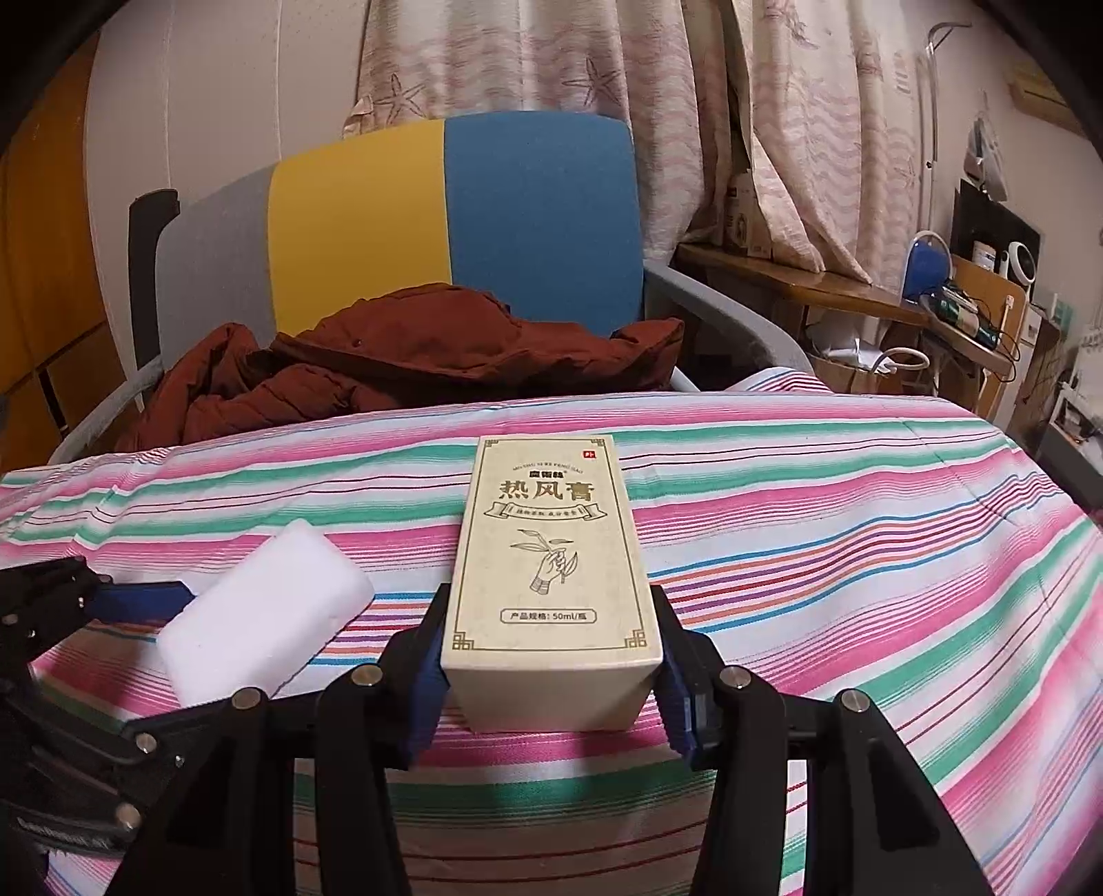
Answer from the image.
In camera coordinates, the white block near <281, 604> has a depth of 136mm.
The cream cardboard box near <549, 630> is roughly 50mm across.
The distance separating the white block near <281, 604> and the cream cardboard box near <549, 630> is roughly 111mm.
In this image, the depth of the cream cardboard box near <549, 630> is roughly 95mm.
